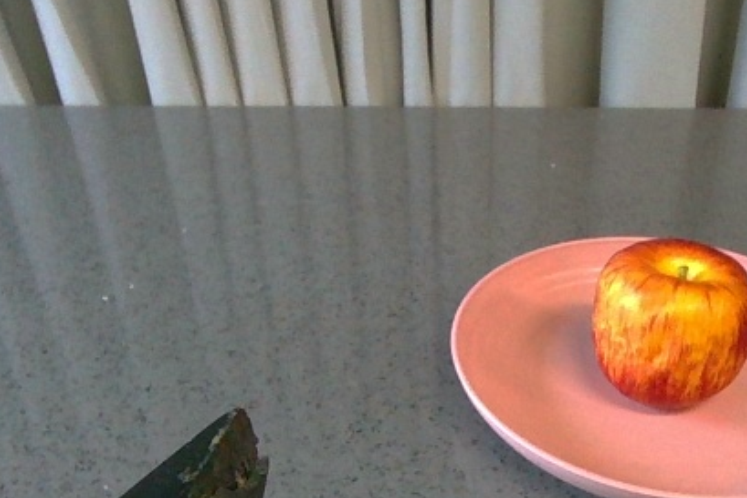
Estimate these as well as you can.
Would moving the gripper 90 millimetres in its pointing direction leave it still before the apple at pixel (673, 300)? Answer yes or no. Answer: yes
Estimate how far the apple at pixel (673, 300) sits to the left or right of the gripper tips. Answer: From here, 6.7 centimetres right.
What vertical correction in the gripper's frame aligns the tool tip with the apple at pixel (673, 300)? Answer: Move 8.8 centimetres down.
